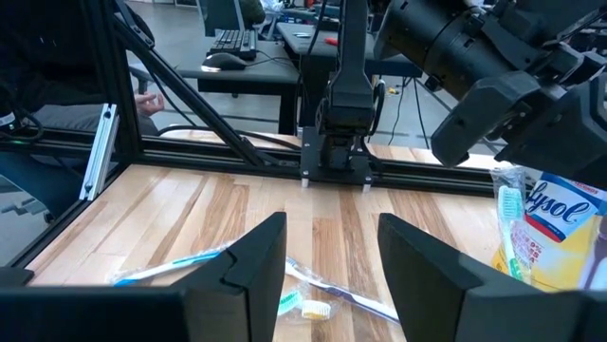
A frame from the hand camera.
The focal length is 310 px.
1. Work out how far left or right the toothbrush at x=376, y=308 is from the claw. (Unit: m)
0.069m right
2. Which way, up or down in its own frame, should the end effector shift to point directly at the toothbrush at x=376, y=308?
down
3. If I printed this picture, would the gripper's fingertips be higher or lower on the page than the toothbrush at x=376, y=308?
higher
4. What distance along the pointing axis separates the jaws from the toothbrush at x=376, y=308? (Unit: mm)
165mm
